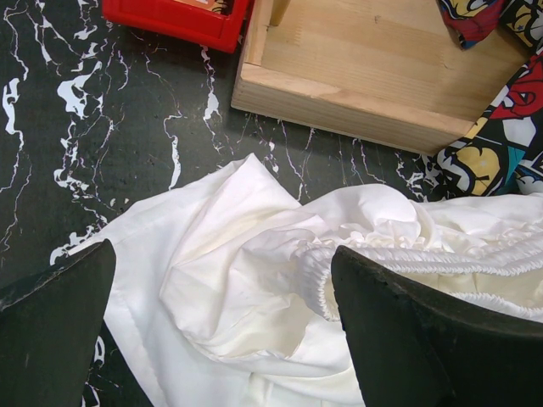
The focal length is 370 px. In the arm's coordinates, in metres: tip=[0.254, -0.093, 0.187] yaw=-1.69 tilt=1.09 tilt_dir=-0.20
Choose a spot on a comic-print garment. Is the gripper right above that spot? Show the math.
Comic-print garment: at (523, 150)
Spot straight below the gripper: (195, 265)
Error right in the picture ~ 0.285 m
Error up in the picture ~ 0.102 m
Picture right, in the arm's axes = (cos(yaw), sin(yaw)) = (cos(-1.69), sin(-1.69)) = (-0.119, -0.993)
Picture up, in the arm's axes = (-sin(yaw), cos(yaw)) = (0.993, -0.119)
Move = error right * picture right + error up * picture up = 0.285 * (-0.119, -0.993) + 0.102 * (0.993, -0.119) = (0.067, -0.295) m
New position = tip + move = (0.254, -0.093) + (0.067, -0.295) = (0.321, -0.388) m
Length of the move = sqrt(0.067**2 + (-0.295)**2) = 0.303 m
Lined up (within 0.02 m)? 0.303 >= 0.02, so no
